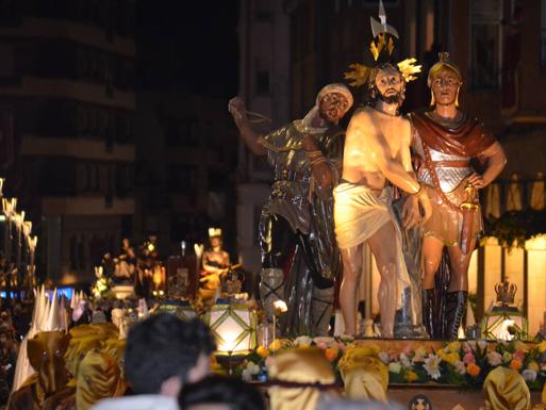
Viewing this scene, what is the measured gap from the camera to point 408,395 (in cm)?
1604

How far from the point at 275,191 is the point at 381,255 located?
268cm

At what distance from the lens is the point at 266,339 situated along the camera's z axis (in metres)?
16.8

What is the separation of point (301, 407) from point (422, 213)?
6.96m

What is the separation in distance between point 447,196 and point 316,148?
1.26m

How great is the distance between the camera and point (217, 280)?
1531 inches

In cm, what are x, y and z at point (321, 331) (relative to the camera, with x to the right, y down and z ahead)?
(46, 120, 1993)

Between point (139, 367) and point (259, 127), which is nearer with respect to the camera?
point (139, 367)

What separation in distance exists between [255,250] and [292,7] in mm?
8100

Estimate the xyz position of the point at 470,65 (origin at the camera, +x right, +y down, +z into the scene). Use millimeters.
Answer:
(3613, -2545, 38275)

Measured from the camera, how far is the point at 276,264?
2017cm

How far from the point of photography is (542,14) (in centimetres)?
3252

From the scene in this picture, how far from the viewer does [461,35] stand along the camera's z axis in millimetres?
37934

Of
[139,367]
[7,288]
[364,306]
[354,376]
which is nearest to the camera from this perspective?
[139,367]

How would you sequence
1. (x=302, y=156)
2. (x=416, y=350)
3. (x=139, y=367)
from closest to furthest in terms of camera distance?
(x=139, y=367), (x=416, y=350), (x=302, y=156)

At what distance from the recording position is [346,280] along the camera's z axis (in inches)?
701

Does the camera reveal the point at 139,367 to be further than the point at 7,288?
No

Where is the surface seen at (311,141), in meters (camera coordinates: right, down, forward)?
(0.34, -0.57, 18.73)

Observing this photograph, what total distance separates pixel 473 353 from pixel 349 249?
5.85ft

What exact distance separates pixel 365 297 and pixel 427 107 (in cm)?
393

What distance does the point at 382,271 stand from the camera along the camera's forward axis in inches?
694

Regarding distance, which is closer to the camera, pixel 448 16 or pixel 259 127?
pixel 259 127

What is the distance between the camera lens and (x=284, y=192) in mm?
19937
